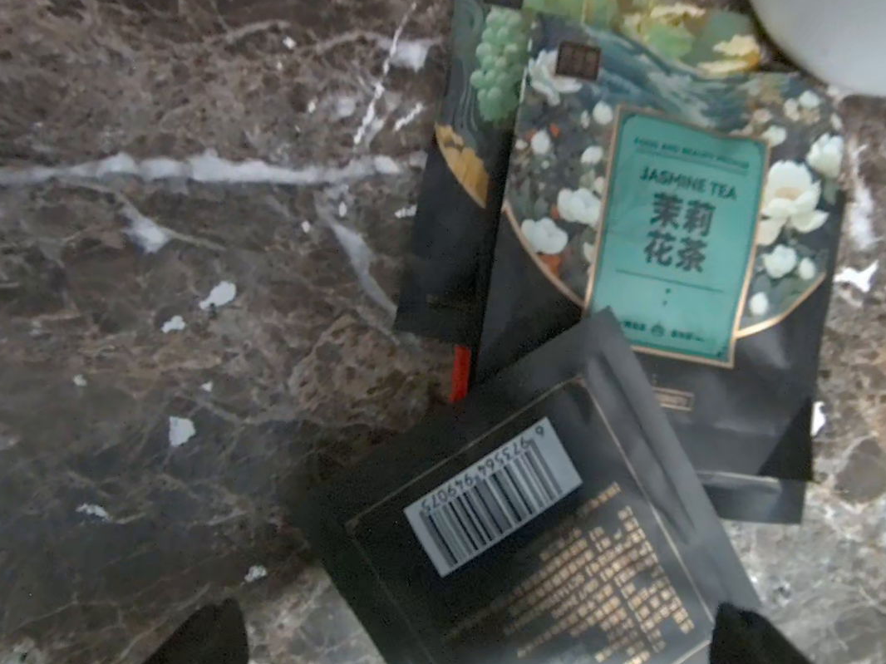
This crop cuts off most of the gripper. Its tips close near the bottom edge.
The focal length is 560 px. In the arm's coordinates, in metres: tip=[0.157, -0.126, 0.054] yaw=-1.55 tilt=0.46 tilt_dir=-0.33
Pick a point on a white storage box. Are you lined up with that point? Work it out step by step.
White storage box: pixel (874, 9)
Where the gripper would land: (473, 568)
Offset right in the image ~ 0.078 m
Offset up in the image ~ 0.106 m
Image right, in the arm's axes = (cos(yaw), sin(yaw)) = (cos(-1.55), sin(-1.55)) = (0.021, -1.000)
Image up, in the arm's axes = (-sin(yaw), cos(yaw)) = (1.000, 0.021)
Move = offset right * image right + offset up * image up = 0.078 * (0.021, -1.000) + 0.106 * (1.000, 0.021) = (0.108, -0.076) m
New position = tip + move = (0.157, -0.126) + (0.108, -0.076) = (0.265, -0.202) m
Length of the move = sqrt(0.108**2 + (-0.076)**2) = 0.132 m
Lined up (within 0.02 m)? 0.132 >= 0.02, so no
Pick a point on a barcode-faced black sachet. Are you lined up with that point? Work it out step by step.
Barcode-faced black sachet: pixel (537, 569)
Where the gripper would land: (473, 568)
Offset right in the image ~ 0.014 m
Offset up in the image ~ -0.001 m
Image right, in the arm's axes = (cos(yaw), sin(yaw)) = (cos(-1.55), sin(-1.55)) = (0.021, -1.000)
Image up, in the arm's axes = (-sin(yaw), cos(yaw)) = (1.000, 0.021)
Move = offset right * image right + offset up * image up = 0.014 * (0.021, -1.000) + (-0.001) * (1.000, 0.021) = (-0.001, -0.014) m
New position = tip + move = (0.157, -0.126) + (-0.001, -0.014) = (0.156, -0.140) m
Length of the move = sqrt((-0.001)**2 + (-0.014)**2) = 0.014 m
Lined up (within 0.02 m)? 0.014 < 0.02, so yes
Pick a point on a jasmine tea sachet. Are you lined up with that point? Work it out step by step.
Jasmine tea sachet: pixel (674, 224)
Where the gripper would land: (473, 568)
Offset right in the image ~ 0.046 m
Offset up in the image ~ 0.069 m
Image right, in the arm's axes = (cos(yaw), sin(yaw)) = (cos(-1.55), sin(-1.55)) = (0.021, -1.000)
Image up, in the arm's axes = (-sin(yaw), cos(yaw)) = (1.000, 0.021)
Move = offset right * image right + offset up * image up = 0.046 * (0.021, -1.000) + 0.069 * (1.000, 0.021) = (0.070, -0.045) m
New position = tip + move = (0.157, -0.126) + (0.070, -0.045) = (0.227, -0.171) m
Length of the move = sqrt(0.070**2 + (-0.045)**2) = 0.083 m
Lined up (within 0.02 m)? 0.083 >= 0.02, so no
